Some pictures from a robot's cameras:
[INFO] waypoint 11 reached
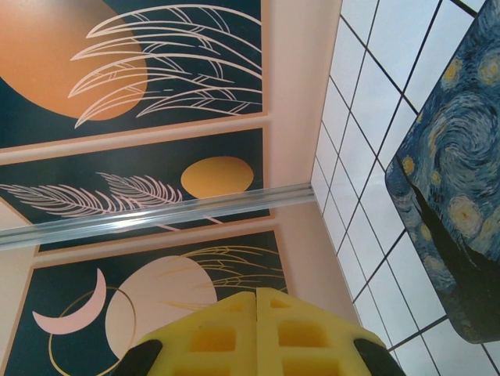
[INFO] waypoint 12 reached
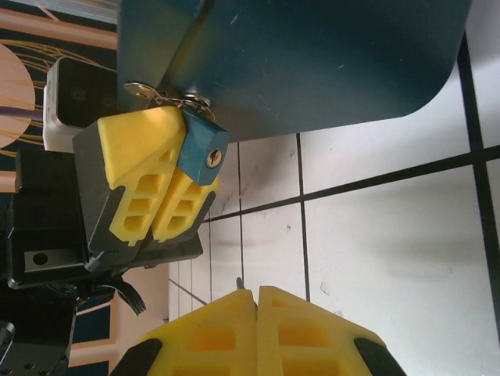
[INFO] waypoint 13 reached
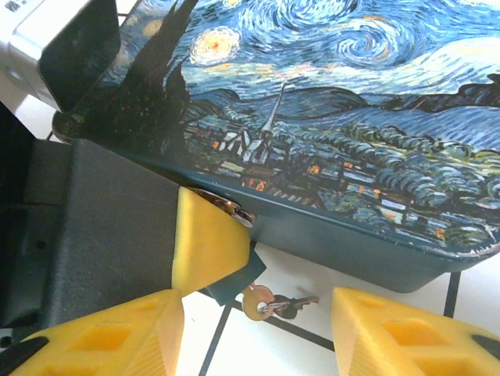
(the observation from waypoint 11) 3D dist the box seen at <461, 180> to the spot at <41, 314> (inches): 33.1
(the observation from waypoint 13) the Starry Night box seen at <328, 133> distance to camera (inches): 4.2
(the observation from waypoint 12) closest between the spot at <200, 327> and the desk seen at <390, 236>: spot at <200, 327>
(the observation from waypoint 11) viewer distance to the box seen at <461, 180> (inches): 6.6
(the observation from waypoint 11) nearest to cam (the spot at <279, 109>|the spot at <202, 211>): spot at <279, 109>
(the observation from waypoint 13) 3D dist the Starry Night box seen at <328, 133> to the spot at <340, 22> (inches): 2.1
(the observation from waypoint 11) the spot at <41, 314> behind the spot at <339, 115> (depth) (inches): 6.9
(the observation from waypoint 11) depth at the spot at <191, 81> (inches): 21.5
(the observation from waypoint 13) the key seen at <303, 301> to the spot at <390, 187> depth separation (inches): 2.5
